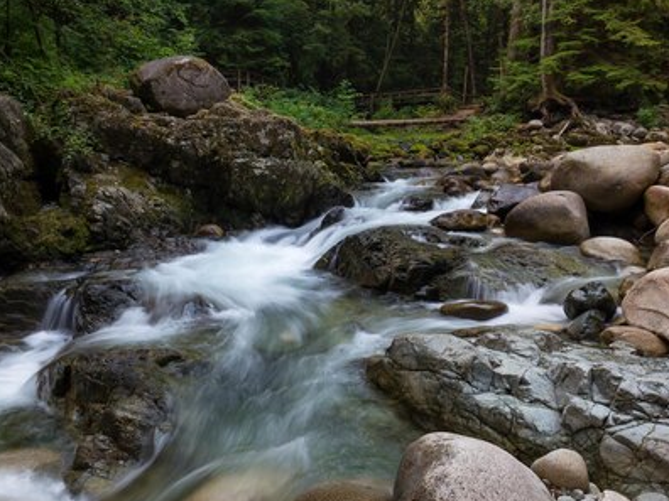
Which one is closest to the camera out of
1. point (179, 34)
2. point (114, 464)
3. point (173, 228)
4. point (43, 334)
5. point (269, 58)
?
point (114, 464)

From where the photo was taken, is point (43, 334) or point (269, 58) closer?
point (43, 334)

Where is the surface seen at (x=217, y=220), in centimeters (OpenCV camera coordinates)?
(-217, -55, 1002)

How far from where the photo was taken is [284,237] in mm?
10097

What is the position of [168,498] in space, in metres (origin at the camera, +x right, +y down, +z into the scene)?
(-1.22, 1.81, 3.81)

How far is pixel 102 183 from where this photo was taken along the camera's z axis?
8860mm

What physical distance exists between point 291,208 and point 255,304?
361 centimetres

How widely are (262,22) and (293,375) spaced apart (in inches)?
970

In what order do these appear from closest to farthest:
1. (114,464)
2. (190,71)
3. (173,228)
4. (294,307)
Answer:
(114,464) → (294,307) → (173,228) → (190,71)

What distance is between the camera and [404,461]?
10.9ft

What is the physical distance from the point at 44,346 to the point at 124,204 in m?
3.51

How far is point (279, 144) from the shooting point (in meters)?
10.6

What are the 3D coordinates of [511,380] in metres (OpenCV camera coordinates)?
(1.31, 0.98, 4.22)

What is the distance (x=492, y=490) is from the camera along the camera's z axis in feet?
9.43

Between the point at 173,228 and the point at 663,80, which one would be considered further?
the point at 663,80

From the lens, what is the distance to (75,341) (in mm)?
5923

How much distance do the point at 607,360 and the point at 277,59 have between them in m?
24.9

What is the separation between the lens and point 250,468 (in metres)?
4.11

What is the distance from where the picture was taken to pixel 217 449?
444 cm

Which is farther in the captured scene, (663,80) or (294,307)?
(663,80)

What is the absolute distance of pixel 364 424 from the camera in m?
4.52

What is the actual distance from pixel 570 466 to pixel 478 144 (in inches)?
605

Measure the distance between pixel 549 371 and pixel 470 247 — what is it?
4.26 metres
